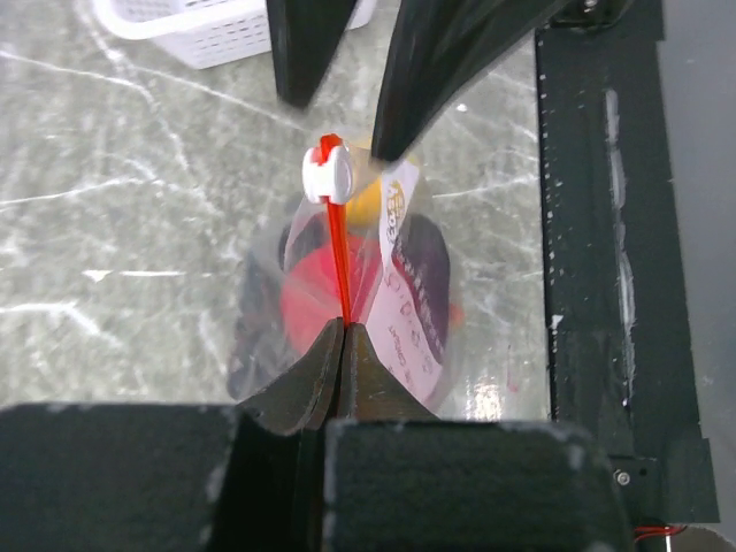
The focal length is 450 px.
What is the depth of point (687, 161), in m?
0.417
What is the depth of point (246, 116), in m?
0.447
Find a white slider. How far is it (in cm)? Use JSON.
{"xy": [328, 181], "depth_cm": 12.6}
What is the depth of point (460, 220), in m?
0.420
